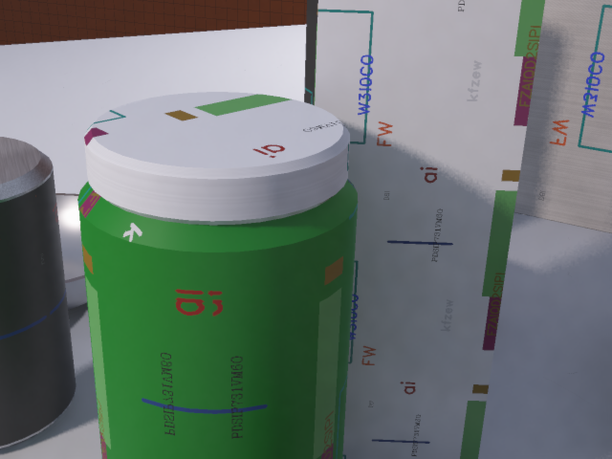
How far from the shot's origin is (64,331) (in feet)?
1.097

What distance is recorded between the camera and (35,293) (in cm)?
30.9

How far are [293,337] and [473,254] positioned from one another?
0.092m

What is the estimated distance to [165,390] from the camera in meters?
0.220

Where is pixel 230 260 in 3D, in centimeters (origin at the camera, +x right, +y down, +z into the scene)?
(-1.9, 0.8, 20.2)

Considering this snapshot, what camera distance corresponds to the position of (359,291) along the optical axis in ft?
0.955

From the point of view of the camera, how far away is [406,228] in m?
0.280

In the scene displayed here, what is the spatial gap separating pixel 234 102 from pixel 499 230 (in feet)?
0.331

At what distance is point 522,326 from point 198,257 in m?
0.265

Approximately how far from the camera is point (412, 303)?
0.293 meters

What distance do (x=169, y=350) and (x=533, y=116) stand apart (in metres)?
0.378

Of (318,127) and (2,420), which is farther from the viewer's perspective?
(2,420)

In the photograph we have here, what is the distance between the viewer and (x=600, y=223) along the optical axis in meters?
0.533

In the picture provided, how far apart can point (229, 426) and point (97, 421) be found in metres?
0.140

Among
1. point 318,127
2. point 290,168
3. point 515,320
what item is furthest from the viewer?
point 515,320

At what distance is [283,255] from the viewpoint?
0.678 ft

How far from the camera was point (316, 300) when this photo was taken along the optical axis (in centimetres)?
22.0

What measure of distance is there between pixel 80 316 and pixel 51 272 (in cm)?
10.8

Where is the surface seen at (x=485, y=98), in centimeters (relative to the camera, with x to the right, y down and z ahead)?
(5.7, -4.2, 26.1)

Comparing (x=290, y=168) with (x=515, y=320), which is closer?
(x=290, y=168)

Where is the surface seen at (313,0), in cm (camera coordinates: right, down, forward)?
(0.4, -11.7, 41.8)

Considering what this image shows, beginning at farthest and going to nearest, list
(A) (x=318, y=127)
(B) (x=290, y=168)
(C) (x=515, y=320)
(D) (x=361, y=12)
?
1. (C) (x=515, y=320)
2. (D) (x=361, y=12)
3. (A) (x=318, y=127)
4. (B) (x=290, y=168)
